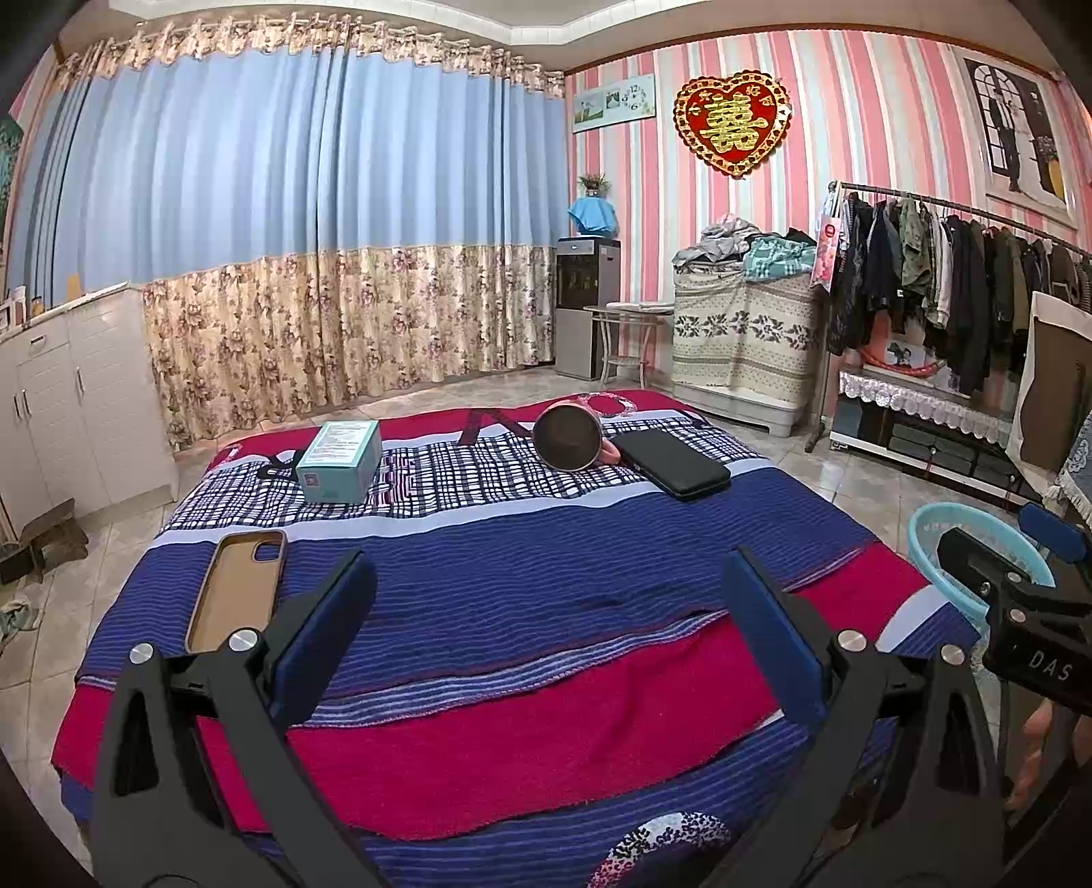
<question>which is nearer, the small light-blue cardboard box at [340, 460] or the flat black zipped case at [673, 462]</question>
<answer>small light-blue cardboard box</answer>
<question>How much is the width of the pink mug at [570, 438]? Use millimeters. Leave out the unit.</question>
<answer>78</answer>
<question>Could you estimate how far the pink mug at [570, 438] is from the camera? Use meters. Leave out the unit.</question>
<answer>0.471</answer>
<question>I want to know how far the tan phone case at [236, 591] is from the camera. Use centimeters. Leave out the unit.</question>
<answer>25.1</answer>
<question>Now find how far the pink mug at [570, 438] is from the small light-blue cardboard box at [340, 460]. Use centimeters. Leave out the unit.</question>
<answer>25.0</answer>
